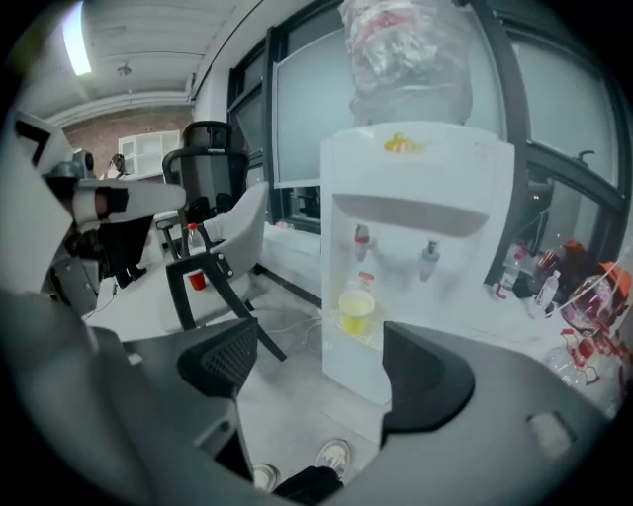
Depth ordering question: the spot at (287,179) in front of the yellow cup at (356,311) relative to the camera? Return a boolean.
False

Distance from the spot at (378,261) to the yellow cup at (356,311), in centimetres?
Roughly 11.4 cm in a straight line.

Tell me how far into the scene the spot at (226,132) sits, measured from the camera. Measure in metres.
Depth: 0.616 m.

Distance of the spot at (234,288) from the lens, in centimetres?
Depth: 49.7 cm.

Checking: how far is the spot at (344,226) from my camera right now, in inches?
11.8 in or so.

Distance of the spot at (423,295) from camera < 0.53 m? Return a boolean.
True

